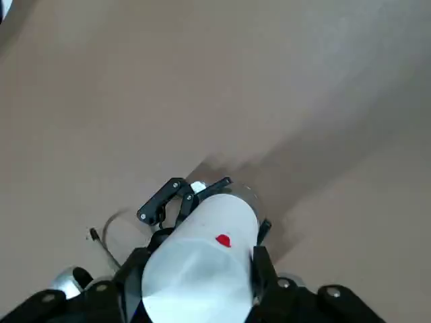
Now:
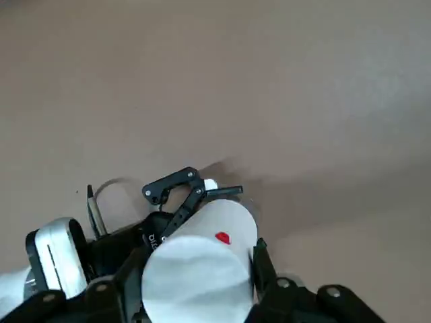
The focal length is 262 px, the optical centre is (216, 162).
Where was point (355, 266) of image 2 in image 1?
[369, 213]
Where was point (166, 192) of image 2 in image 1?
[161, 209]
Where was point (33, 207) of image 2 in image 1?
[52, 267]
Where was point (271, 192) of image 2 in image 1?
[262, 172]
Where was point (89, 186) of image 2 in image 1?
[91, 229]
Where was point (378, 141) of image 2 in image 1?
[346, 84]
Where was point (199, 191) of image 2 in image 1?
[189, 197]
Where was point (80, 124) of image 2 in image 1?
[65, 175]
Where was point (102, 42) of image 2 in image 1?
[55, 91]
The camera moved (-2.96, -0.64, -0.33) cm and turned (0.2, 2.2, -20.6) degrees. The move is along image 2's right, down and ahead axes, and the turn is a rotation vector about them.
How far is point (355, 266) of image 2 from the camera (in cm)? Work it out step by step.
Same point in image 1: (369, 213)
Lens distortion: small
With the camera's turn undone = (369, 213) rotated by (-0.2, -2.2, 20.6) degrees = (329, 261)
Shift in x = 329 - 355 = -26 px
Pixels from centre = 329 - 216 = 113 px
Depth = (focal length × move right - pixels from centre × move ahead) / shift = (262 × (-2.96) - 113 × (-0.33)) / (-26) = (-775.52 - (-37.29)) / (-26) = -738.23 / (-26) = 28.4 cm
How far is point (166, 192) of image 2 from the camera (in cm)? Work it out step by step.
Same point in image 1: (161, 209)
Lens distortion: small
With the camera's turn undone = (161, 209) rotated by (-0.2, -2.2, 20.6) degrees = (137, 186)
Shift in x = 137 - 166 = -29 px
Pixels from centre = 137 - 216 = -79 px
Depth = (focal length × move right - pixels from centre × move ahead) / shift = (262 × (-2.96) - (-79) × (-0.33)) / (-29) = (-775.52 - 26.07) / (-29) = -801.59 / (-29) = 27.6 cm
